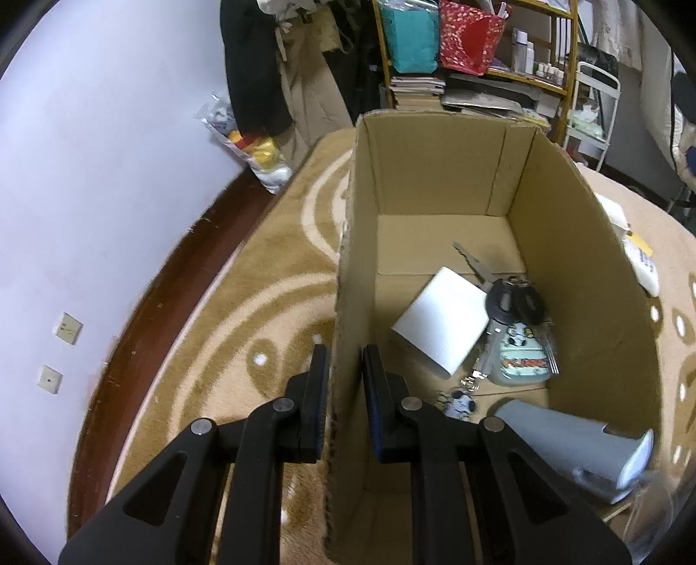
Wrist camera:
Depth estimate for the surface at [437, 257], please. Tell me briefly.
About 0.217 m.
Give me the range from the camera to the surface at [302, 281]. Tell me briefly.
Estimated at 0.252 m.
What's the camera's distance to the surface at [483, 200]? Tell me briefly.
Roughly 0.215 m from the viewpoint.
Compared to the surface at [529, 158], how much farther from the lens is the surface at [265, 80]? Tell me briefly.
About 0.478 m.
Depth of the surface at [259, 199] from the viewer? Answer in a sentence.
I'd say 1.099 m.
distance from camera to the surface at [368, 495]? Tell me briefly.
Around 0.130 m.
